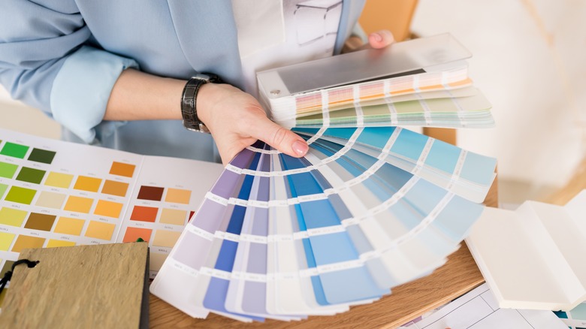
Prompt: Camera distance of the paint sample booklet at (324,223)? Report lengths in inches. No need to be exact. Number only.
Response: 22

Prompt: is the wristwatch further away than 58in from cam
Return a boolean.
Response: false

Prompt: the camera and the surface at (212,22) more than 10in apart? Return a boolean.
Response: true

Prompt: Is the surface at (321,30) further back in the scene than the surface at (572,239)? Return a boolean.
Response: true

